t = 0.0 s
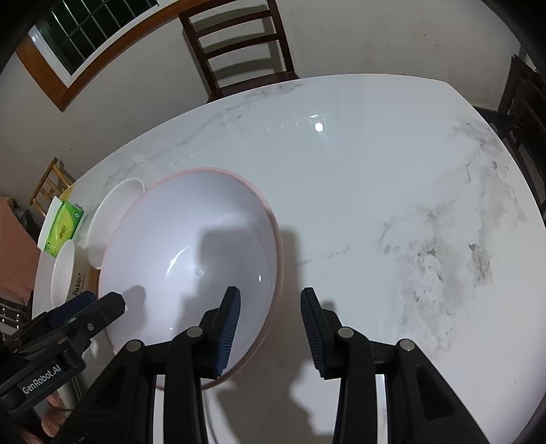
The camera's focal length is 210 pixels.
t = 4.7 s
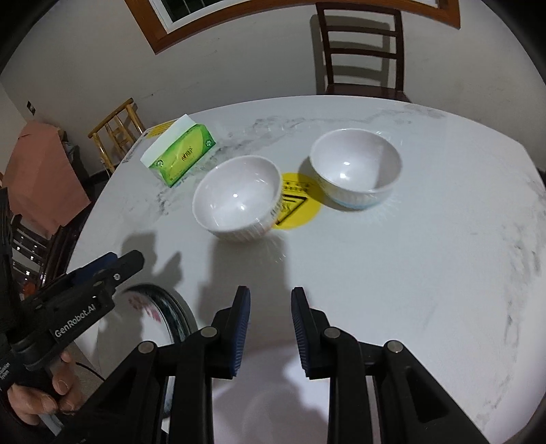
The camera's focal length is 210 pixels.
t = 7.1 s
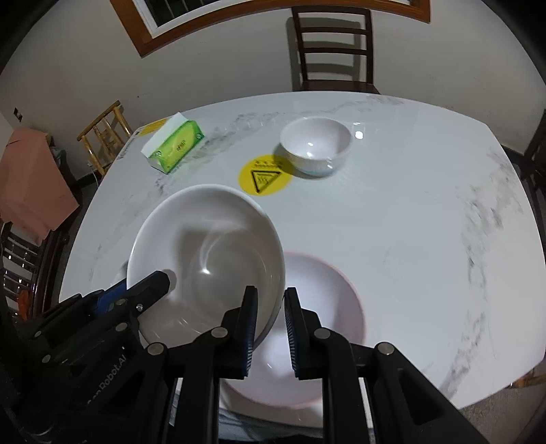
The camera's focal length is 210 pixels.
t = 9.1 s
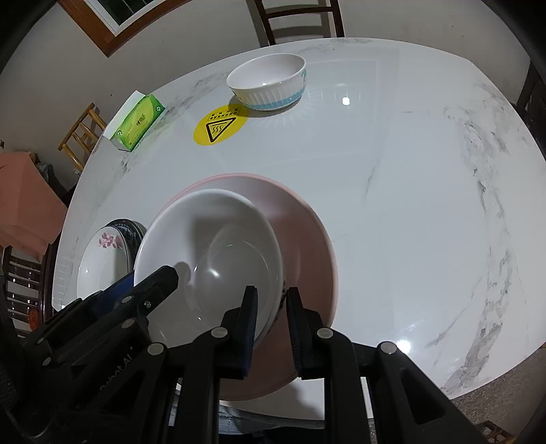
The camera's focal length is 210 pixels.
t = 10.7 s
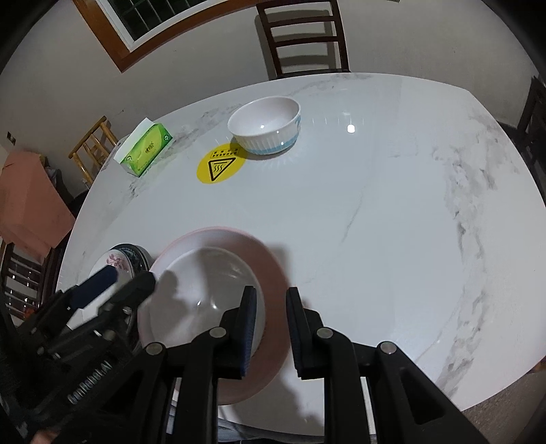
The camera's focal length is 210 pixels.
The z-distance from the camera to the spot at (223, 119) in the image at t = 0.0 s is 310 millimeters.
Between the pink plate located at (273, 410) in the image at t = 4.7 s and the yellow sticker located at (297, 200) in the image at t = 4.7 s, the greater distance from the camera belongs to the yellow sticker.
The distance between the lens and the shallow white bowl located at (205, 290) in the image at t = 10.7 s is 185 millimeters.
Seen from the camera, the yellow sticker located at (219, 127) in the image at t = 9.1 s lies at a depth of 291 millimeters.
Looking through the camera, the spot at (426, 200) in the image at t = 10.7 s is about 217 millimeters away.
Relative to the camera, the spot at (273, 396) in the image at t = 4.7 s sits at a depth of 179 millimeters.
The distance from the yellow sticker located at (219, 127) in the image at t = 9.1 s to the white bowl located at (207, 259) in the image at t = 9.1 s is 224 millimeters.
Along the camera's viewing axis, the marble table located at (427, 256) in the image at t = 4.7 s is 202 millimeters out.
